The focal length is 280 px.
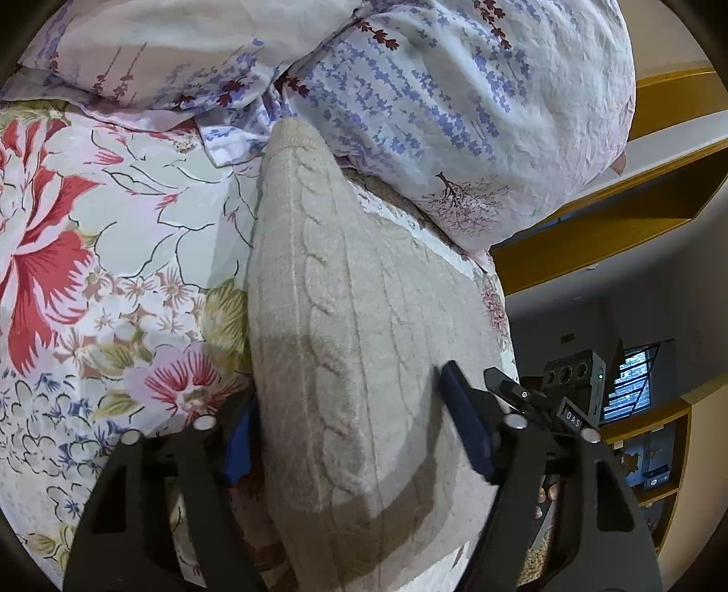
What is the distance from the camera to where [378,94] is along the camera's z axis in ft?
0.505

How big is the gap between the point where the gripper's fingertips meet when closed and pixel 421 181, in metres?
0.189

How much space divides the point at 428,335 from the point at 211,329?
99mm

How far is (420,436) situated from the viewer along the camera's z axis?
95 millimetres

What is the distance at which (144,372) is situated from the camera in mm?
76

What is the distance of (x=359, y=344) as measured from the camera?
93 mm

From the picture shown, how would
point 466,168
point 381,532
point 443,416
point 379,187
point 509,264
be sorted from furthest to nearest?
point 509,264 → point 379,187 → point 466,168 → point 443,416 → point 381,532

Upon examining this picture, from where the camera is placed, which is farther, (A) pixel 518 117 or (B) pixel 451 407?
(A) pixel 518 117

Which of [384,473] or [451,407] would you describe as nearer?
[384,473]

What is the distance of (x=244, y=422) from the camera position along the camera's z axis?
77mm

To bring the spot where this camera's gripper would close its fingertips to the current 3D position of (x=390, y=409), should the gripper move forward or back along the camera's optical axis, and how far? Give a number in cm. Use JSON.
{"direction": "back", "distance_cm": 4.1}

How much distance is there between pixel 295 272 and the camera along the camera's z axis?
0.095m

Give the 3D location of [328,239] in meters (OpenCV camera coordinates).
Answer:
(-0.013, -0.022, 0.105)

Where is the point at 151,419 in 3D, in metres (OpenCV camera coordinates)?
(-0.074, 0.042, 0.071)

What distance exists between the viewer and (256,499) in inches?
3.49

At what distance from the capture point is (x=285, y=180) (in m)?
0.113

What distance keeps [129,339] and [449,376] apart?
127 mm

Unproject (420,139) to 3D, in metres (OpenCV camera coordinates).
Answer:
(0.046, -0.126, 0.194)

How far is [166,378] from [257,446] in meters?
0.042

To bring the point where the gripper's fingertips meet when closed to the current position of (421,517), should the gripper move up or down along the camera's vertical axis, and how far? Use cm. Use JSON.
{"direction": "down", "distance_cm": 4.7}

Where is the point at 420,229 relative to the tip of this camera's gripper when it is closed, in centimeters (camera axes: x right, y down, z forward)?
(6.6, -11.3, 17.7)

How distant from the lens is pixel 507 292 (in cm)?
152.5

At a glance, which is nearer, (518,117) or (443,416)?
(443,416)

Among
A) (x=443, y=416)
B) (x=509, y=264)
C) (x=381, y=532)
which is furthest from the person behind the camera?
(x=509, y=264)

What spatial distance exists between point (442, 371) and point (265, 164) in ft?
0.445

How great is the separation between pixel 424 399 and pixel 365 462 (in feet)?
0.134

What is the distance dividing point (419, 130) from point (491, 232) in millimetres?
203
